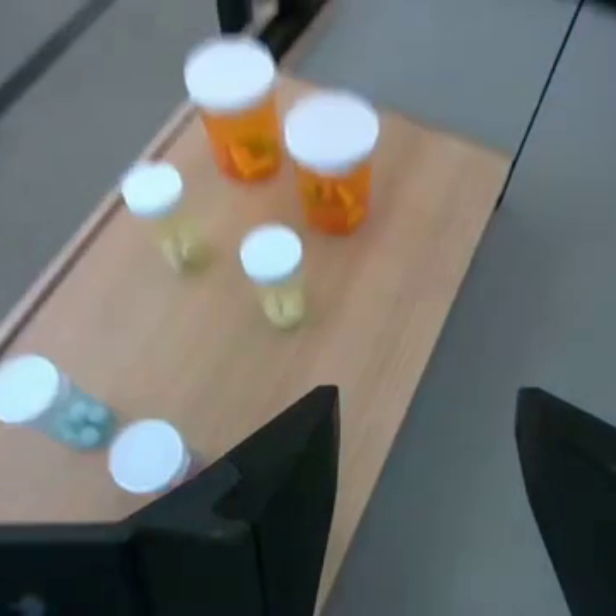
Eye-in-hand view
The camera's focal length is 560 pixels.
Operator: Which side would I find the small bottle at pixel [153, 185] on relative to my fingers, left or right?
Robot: left
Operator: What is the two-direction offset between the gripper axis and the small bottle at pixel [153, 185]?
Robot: left: 11.4 cm and up: 2.5 cm
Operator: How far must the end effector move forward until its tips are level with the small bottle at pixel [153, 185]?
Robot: 15.9 cm
